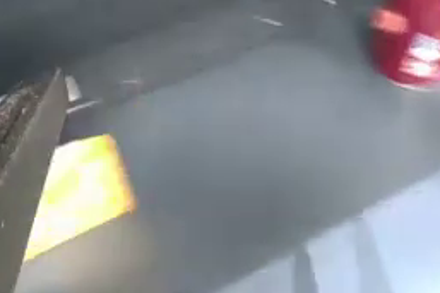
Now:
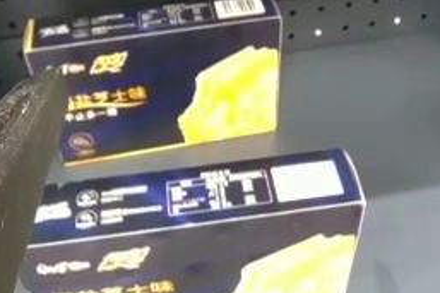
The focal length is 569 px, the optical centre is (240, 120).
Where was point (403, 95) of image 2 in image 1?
[264, 125]
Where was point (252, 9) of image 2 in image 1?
hidden
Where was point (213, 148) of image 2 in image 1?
[56, 255]
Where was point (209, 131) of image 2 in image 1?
[46, 238]
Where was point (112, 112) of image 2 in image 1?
out of view
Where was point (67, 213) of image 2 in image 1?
out of view
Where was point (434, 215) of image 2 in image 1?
[323, 275]
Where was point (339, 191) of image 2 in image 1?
out of view
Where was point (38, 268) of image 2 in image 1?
out of view
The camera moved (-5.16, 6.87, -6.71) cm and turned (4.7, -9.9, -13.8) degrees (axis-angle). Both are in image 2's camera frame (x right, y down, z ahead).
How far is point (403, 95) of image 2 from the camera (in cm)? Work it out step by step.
Match in image 1: (264, 125)
Lens distortion: small
Without the rotation = (264, 125) rotated by (-4.7, 9.9, 13.8) degrees = (356, 190)
Shift in y = 190 − 95 = 95 px
Pixels from centre = 190 − 120 = 70 px
Depth = (focal length × move down − pixels from centre × move ahead) ÷ shift = (569 × 6.87 − 70 × (-6.71)) ÷ 95 = (3909.03 − (-469.7)) ÷ 95 = 4378.73 ÷ 95 = 46.1 cm
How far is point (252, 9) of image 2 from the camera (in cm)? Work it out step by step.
Match in image 1: hidden, so can't triangulate
Estimated depth ≈ 36.7 cm
